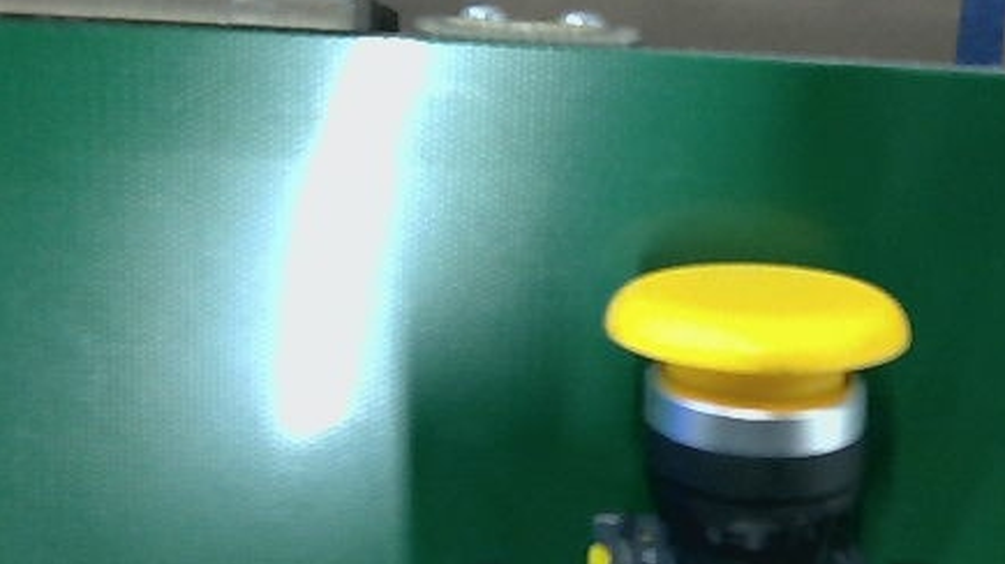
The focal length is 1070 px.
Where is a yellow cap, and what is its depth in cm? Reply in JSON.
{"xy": [745, 334], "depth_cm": 13.4}
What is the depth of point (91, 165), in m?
0.161
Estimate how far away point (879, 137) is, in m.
0.160
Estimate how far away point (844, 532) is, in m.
0.152
